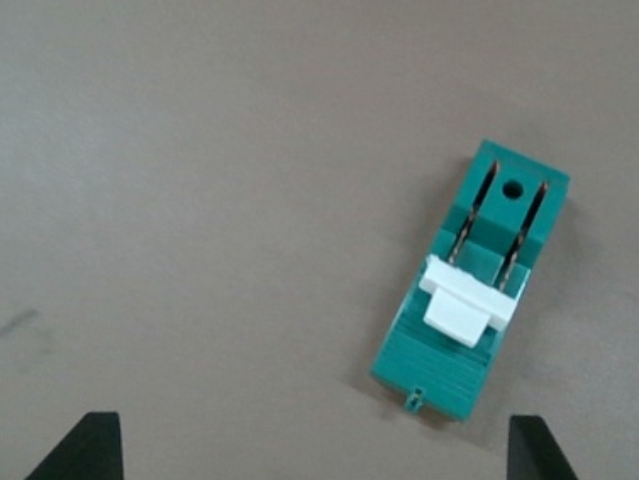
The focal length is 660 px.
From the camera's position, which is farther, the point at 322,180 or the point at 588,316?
the point at 322,180

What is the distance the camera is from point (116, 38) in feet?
1.19

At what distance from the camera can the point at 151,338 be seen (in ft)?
1.02

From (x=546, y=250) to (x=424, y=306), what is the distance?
0.08 metres

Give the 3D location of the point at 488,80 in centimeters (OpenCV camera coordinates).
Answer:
(8.9, -8.4, 33.8)

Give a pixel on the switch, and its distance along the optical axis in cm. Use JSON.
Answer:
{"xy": [472, 299], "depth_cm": 25.7}

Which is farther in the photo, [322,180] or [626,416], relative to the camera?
[322,180]

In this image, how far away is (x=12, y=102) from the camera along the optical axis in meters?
0.35

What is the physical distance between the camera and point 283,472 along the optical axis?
0.29 m

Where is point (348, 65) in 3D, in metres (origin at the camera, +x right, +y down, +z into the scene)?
(0.016, -0.094, 0.347)

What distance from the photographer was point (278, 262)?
1.041 feet

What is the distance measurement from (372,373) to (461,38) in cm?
18.8

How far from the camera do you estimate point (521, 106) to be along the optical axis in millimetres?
332

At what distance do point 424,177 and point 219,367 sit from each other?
0.438 feet

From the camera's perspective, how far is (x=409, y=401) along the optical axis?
0.27 m

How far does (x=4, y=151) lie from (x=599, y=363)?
1.020 ft

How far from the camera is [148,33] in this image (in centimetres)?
36.3
